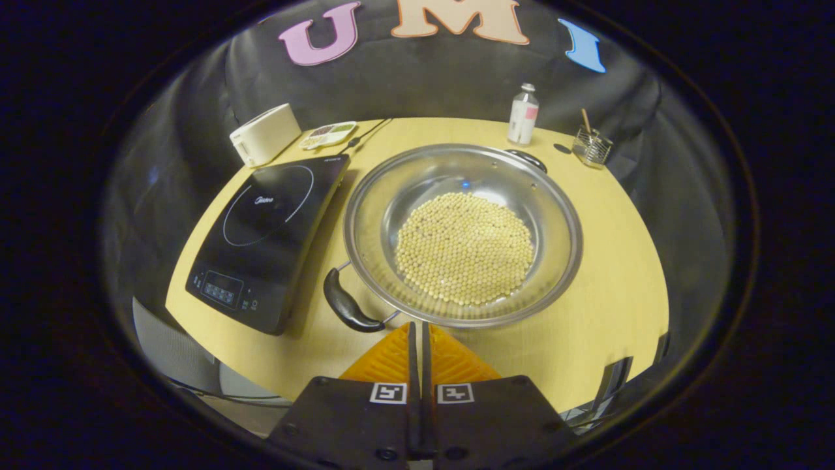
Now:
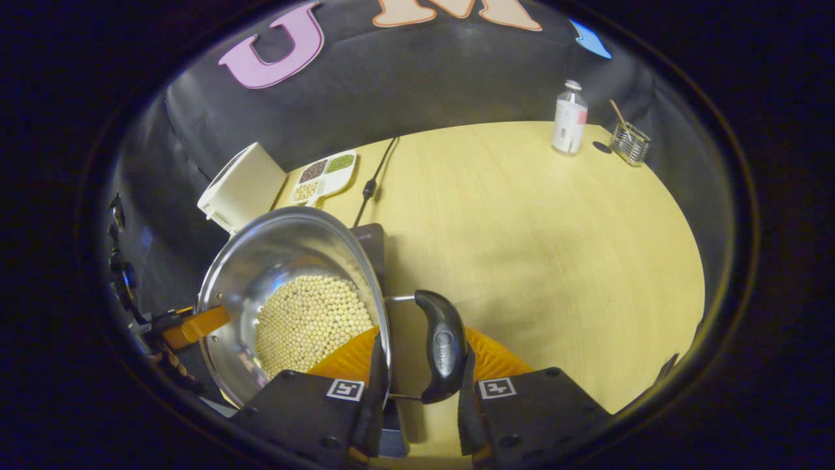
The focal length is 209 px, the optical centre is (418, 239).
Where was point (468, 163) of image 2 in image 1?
[429, 139]
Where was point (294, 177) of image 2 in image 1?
[307, 133]
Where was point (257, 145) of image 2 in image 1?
[287, 105]
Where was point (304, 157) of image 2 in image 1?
[319, 122]
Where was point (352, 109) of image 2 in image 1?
[363, 93]
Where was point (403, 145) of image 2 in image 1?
[392, 123]
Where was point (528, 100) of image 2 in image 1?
[503, 104]
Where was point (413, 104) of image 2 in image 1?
[408, 96]
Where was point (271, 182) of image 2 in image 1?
[289, 133]
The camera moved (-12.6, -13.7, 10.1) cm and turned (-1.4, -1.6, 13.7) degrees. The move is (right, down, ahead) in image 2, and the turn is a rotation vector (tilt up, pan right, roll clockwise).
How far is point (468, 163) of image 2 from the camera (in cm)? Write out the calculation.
Same point in image 1: (429, 139)
Lens distortion: too large to triangulate
Depth ≈ 37.5 cm
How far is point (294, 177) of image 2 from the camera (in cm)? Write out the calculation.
Same point in image 1: (307, 133)
Lens distortion: too large to triangulate
Depth ≈ 49.0 cm
